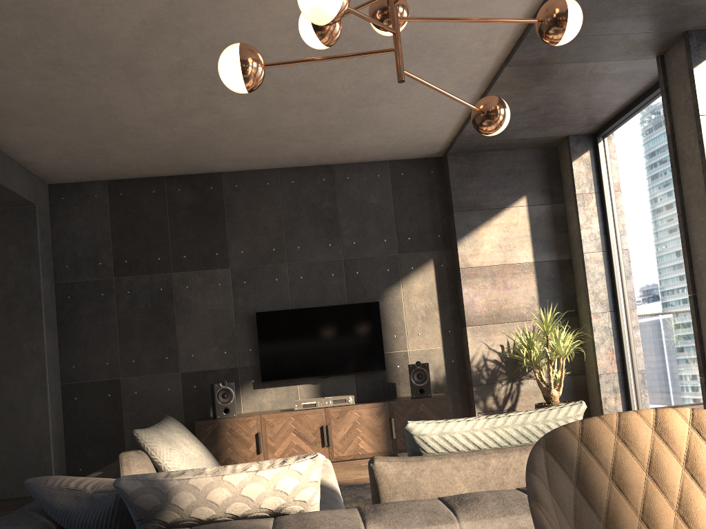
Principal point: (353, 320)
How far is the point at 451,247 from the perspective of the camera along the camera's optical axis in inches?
254

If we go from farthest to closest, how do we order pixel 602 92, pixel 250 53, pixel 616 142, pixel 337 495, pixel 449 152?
pixel 449 152 > pixel 616 142 > pixel 602 92 > pixel 337 495 > pixel 250 53

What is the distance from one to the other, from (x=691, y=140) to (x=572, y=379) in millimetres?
2712

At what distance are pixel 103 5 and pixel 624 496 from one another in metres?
3.65

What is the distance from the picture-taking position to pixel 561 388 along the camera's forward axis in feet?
19.0

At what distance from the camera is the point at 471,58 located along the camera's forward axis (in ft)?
14.4

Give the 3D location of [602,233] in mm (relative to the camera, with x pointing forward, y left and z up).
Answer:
(6048, -2483, 859)

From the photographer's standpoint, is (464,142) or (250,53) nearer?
(250,53)

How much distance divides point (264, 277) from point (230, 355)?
86 cm

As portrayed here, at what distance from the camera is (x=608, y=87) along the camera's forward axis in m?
5.02

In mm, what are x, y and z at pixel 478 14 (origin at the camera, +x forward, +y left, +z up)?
(3838, -789, 1927)

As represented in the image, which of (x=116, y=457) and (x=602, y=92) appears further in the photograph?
(x=116, y=457)

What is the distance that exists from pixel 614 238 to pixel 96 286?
17.0 feet

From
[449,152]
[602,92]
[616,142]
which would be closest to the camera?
[602,92]

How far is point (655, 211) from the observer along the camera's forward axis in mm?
5268

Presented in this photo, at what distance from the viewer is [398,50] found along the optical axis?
2.44 metres

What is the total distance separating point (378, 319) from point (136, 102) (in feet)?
9.88

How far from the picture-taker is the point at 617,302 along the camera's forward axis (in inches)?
234

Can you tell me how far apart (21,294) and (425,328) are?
13.0ft

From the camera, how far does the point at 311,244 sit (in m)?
6.35

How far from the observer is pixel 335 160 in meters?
6.33

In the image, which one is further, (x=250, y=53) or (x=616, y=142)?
(x=616, y=142)

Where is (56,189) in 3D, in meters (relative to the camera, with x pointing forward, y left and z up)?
(6.19, 3.02, 1.33)
